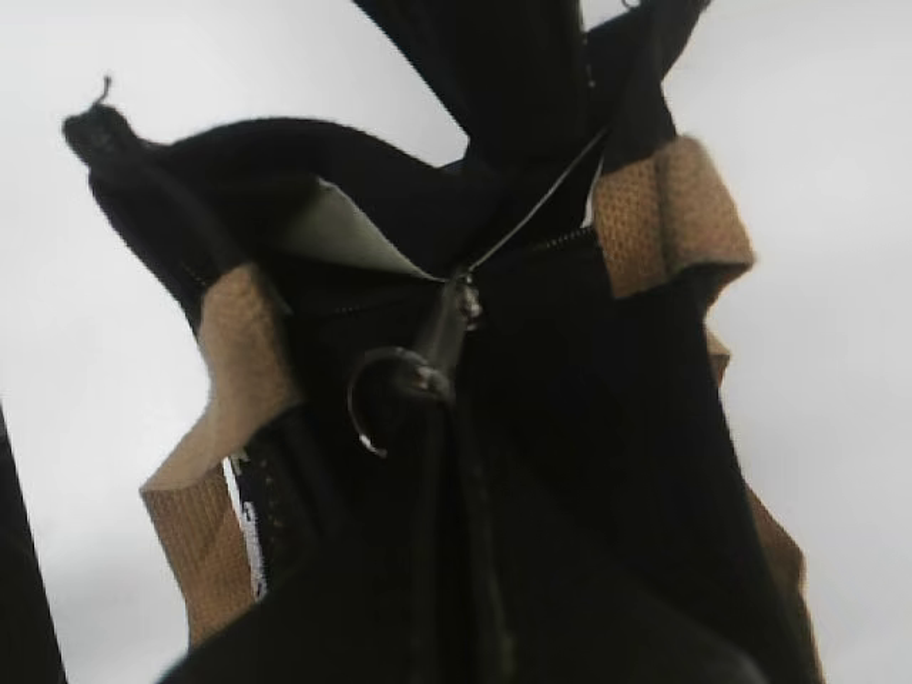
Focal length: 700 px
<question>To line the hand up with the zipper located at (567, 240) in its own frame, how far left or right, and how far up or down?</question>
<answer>It's 22 mm to the right and 32 mm up in the gripper's frame.</answer>
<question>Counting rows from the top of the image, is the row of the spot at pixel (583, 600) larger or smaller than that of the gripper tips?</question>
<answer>The row number is larger for the spot at pixel (583, 600).</answer>
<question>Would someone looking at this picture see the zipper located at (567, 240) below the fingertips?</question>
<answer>No.</answer>
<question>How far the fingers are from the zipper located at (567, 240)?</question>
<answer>I estimate 46 mm.</answer>
